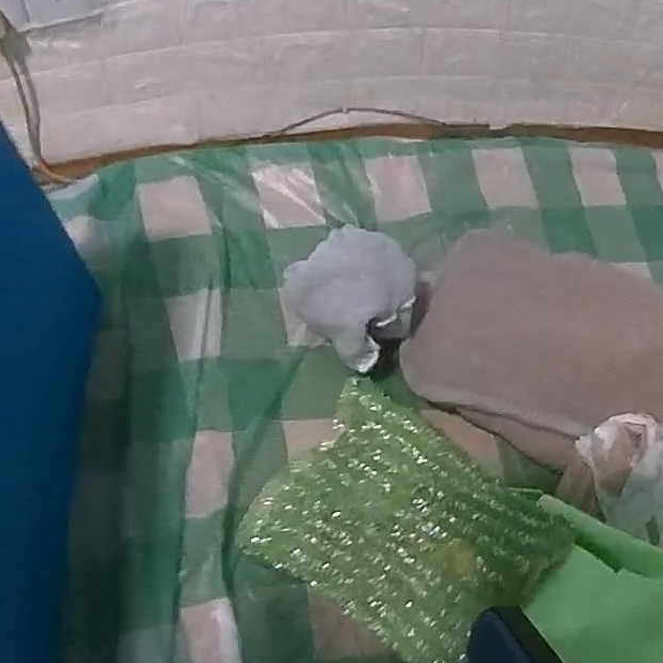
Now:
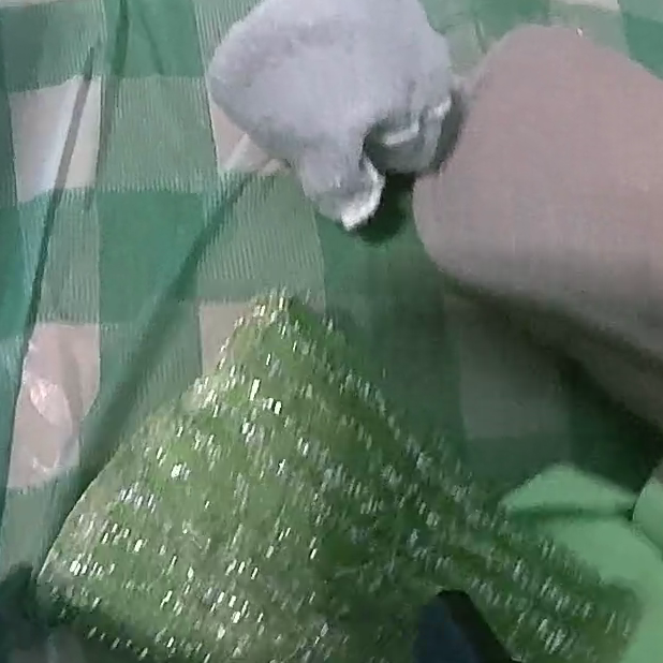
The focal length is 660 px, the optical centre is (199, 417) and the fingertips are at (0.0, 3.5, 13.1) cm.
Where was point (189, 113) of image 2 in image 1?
[270, 311]
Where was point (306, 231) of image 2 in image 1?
[340, 376]
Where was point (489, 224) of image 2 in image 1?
[440, 364]
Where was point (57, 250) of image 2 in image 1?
[204, 391]
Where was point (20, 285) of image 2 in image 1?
[186, 410]
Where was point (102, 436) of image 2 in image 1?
[232, 491]
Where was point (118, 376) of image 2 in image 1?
[240, 460]
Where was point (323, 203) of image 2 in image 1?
[348, 361]
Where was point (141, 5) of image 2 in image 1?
[236, 241]
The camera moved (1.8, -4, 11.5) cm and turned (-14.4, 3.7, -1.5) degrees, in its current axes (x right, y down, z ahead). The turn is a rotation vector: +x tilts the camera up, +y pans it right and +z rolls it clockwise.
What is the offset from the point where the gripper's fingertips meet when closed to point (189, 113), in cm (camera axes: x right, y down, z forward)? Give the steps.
Match in image 1: (270, 311)
Lens distortion: large, but it mostly cancels out here
With the camera's turn undone = (270, 311) rotated by (14.4, -3.7, 1.5) degrees = (236, 132)
Disparity in x = 236 - 189 = 47 px
Pixels from centre = 236 - 199 = 37 px
Depth = (focal length * move right - pixels from centre * move ahead) / disparity = (660 * 1.8 - 37 * 11.5) / 47 = (1188 - 425.5) / 47 = 762.5 / 47 = 16.2 cm
Right of the camera: about -0.3 cm
Down from the camera: about -8.1 cm
From the fingertips = (right, down, depth) - fingertips = (-0.3, -8.1, 16.2) - (0.0, 3.5, 13.1) = (-0.3, -11.6, 3.1) cm
Between the fingers? no
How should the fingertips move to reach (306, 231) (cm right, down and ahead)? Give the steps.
Match in image 1: (340, 376)
Lens distortion: too large to triangulate
Depth: about 15.5 cm
Right of the camera: about 2.6 cm
Down from the camera: about -4.6 cm
From the fingertips = (right, down, depth) - fingertips = (2.6, -4.6, 15.5) - (0.0, 3.5, 13.1) = (2.6, -8.1, 2.4) cm
Between the fingers? no
